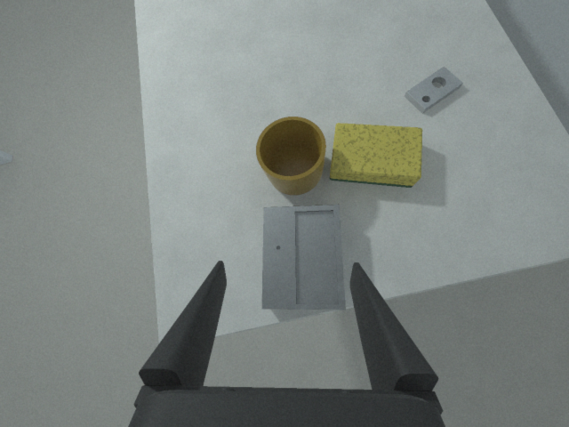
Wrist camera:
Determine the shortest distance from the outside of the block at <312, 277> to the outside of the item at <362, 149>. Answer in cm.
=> ~4.2 cm
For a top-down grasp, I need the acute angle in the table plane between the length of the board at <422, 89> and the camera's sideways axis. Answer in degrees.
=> ~34 deg
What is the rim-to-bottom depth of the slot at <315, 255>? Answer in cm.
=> ~0.4 cm
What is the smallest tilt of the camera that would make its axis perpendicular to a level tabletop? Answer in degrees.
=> ~17 deg
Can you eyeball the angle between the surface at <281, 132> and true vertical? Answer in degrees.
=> ~3 deg
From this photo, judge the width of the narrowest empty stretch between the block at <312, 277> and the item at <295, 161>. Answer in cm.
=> ~2.3 cm
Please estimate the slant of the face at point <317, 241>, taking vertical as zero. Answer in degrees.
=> ~90 deg
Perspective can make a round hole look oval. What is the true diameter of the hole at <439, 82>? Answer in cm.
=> ~1.8 cm
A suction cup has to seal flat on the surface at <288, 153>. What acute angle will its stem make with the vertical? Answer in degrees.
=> ~0 deg
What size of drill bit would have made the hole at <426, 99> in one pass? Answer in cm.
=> ~1.1 cm
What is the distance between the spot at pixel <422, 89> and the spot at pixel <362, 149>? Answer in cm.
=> ~13.2 cm
